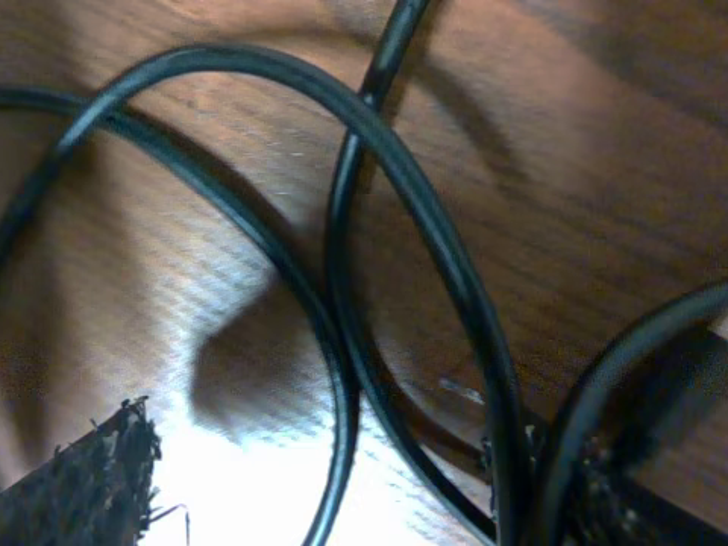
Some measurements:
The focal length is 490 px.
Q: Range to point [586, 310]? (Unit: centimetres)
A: roughly 9.4 cm
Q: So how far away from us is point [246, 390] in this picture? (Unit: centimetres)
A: roughly 10.6 cm
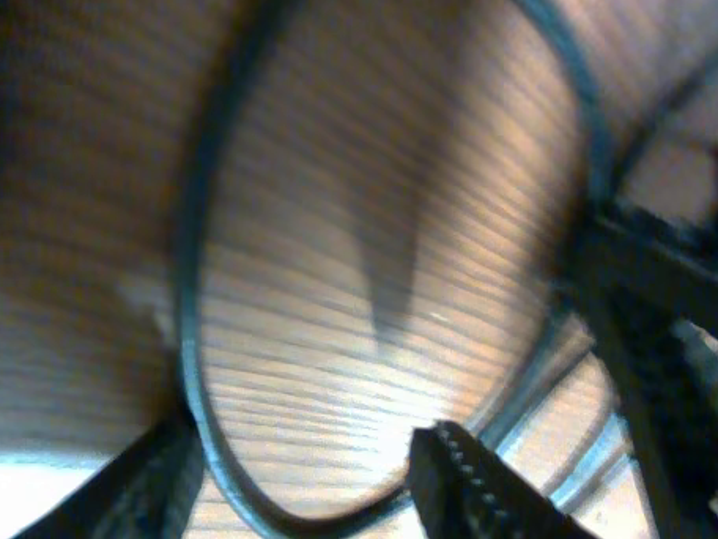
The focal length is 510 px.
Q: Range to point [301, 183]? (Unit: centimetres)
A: roughly 8.2 cm
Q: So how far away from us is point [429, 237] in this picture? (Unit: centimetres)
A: roughly 10.4 cm
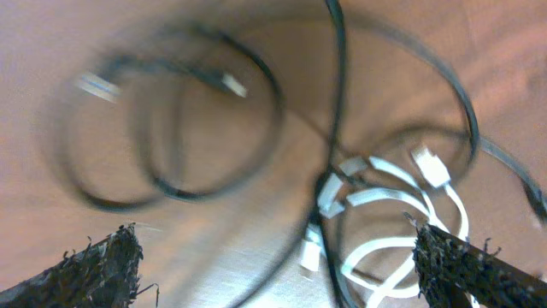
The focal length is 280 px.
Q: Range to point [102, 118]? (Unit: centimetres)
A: roughly 20.8 cm
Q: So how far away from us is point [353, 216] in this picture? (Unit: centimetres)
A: roughly 19.7 cm
